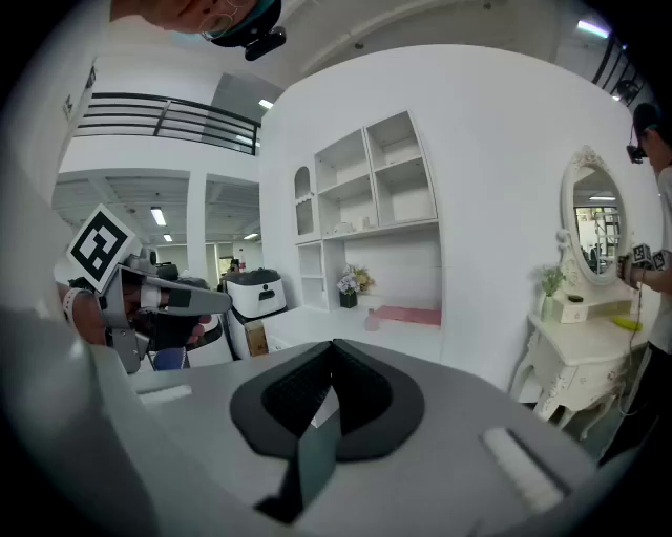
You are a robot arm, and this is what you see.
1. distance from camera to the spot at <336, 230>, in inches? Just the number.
43
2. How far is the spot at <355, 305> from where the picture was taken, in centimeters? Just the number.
115
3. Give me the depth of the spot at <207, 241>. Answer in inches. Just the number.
158
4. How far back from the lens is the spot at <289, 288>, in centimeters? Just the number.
174
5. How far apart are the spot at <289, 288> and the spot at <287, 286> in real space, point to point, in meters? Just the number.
0.04
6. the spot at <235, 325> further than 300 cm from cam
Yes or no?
no
